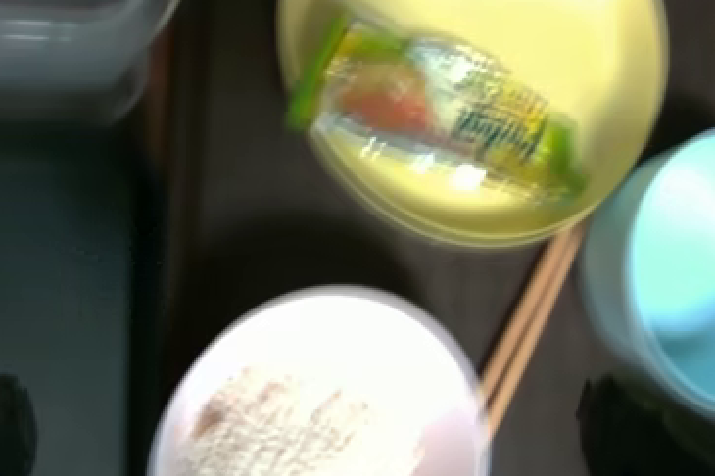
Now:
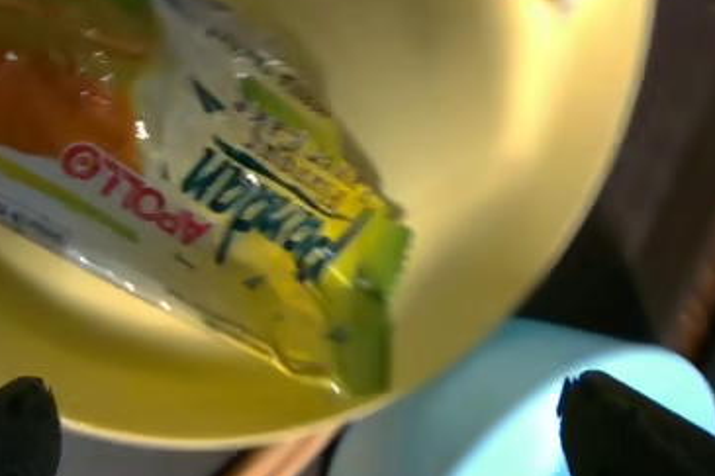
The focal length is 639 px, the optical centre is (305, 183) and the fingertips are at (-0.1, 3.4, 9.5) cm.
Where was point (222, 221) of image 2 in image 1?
[476, 143]
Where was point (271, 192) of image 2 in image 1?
[493, 125]
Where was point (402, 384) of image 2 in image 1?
[596, 201]
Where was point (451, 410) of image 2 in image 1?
[622, 209]
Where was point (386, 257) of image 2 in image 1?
[562, 140]
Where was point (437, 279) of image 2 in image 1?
[598, 144]
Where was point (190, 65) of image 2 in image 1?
[436, 82]
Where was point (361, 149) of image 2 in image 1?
[528, 96]
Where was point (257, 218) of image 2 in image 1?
[491, 139]
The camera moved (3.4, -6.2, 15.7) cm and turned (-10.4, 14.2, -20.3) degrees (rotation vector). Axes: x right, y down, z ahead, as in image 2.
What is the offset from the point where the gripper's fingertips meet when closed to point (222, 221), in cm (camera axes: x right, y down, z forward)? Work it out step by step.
Match in image 1: (476, 143)
Lens distortion: small
Corrected for the turn = (476, 143) rotated by (10.4, -14.2, 20.3) degrees = (342, 64)
Parallax in y = 64 - 221 = -157 px
Pixels from centre = 64 - 183 = -119 px
Depth = (focal length * move down - pixels from centre * move ahead) / parallax = (639 * (-6.2) - (-119) * 15.7) / (-157) = (-3961.8 - (-1868.3)) / (-157) = -2093.5 / (-157) = 13.3 cm
Right of the camera = (x - centre x) * depth / focal length = (222 - 305) * 13.3 / 639 = -1.7 cm
Down from the camera = (y - centre y) * depth / focal length = (221 - 183) * 13.3 / 639 = 0.8 cm
From the fingertips = (right, down, depth) - fingertips = (-1.7, 0.8, 13.3) - (-0.1, 3.4, 9.5) = (-1.6, -2.6, 3.8) cm
Is that point where the fingertips would close? no
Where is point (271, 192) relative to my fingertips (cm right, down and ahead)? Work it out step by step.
Match in image 1: (493, 125)
Lens distortion: small
Corrected for the turn = (493, 125) rotated by (10.4, -14.2, 20.3) degrees = (363, 53)
Parallax in y = 53 - 192 = -139 px
Pixels from centre = 53 - 183 = -130 px
Depth = (focal length * move down - pixels from centre * move ahead) / parallax = (639 * (-6.2) - (-130) * 15.7) / (-139) = (-3961.8 - (-2041)) / (-139) = -1920.8 / (-139) = 13.8 cm
Right of the camera = (x - centre x) * depth / focal length = (271 - 305) * 13.8 / 639 = -0.7 cm
Down from the camera = (y - centre y) * depth / focal length = (192 - 183) * 13.8 / 639 = 0.2 cm
From the fingertips = (right, down, depth) - fingertips = (-0.7, 0.2, 13.8) - (-0.1, 3.4, 9.5) = (-0.6, -3.2, 4.3) cm
Is that point where the fingertips would close? no
